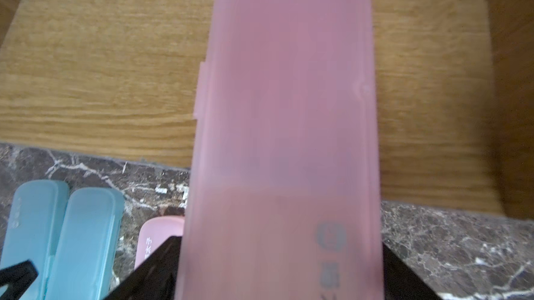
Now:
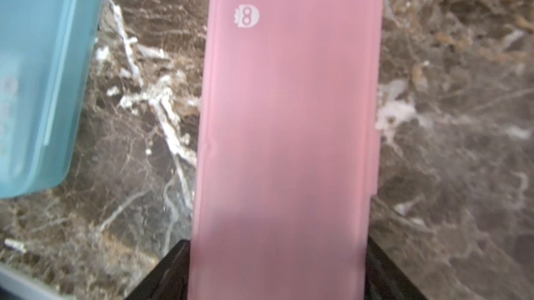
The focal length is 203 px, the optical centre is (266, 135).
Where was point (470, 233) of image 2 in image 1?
out of view
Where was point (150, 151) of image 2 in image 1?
out of view
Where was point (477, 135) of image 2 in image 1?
out of view
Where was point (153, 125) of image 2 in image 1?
out of view
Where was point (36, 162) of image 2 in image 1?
out of view
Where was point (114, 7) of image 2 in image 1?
[115, 278]
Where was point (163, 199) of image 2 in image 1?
out of view
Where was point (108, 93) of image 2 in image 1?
out of view
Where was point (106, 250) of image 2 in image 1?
out of view
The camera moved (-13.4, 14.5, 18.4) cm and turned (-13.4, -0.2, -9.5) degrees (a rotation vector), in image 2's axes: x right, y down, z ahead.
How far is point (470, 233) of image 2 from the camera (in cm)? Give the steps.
Same point in image 1: out of view, so can't triangulate
Estimated depth ≈ 9.4 cm
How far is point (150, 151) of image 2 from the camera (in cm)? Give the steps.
Same point in image 1: out of view, so can't triangulate
Estimated depth ≈ 11.3 cm
